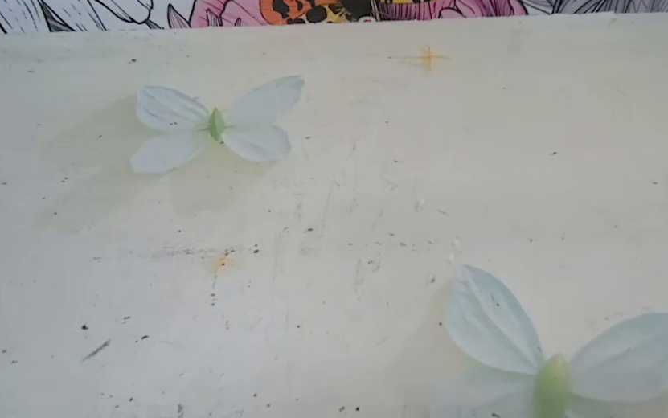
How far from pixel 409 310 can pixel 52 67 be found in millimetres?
302

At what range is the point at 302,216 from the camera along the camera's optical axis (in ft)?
0.912

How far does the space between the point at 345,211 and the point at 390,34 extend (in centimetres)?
16.0

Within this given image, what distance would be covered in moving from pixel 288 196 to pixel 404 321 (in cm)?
9.5

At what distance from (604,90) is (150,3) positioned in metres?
0.332

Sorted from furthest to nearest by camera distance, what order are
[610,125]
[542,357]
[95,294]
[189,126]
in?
[189,126]
[610,125]
[95,294]
[542,357]

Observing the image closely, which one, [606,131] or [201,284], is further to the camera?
[606,131]

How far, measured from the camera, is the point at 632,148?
274 mm

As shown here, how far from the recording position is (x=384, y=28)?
38.8 cm

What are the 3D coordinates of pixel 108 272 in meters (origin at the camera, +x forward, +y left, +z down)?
(0.273, 0.099, 0.028)

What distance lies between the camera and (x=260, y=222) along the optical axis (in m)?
0.280

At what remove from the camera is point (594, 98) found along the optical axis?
305mm

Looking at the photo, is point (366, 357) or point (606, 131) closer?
point (366, 357)

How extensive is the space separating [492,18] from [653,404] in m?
0.279

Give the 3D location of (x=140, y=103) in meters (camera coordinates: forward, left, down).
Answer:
(0.362, 0.113, -0.060)

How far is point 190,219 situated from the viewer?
289mm

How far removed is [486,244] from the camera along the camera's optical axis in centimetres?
24.7

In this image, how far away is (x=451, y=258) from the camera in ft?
0.804

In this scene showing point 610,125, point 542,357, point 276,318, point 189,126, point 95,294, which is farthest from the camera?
point 189,126

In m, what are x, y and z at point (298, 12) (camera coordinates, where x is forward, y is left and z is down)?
(0.428, 0.023, -0.140)

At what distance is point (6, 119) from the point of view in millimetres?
369

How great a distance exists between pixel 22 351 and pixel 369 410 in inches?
5.80

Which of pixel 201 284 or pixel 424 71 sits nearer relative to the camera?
pixel 201 284
